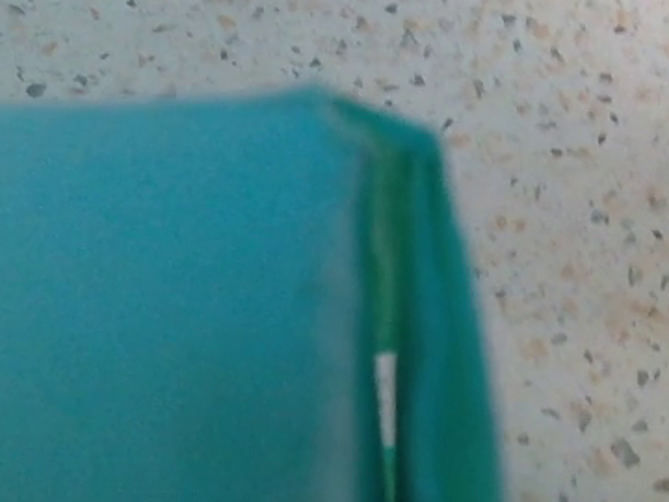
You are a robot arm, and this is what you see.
sensor-to-pixel (x=389, y=15) distance: 139 millimetres
depth reading for pixel (x=134, y=488): 103 millimetres
camera-to-pixel (x=630, y=77) distance: 132 millimetres
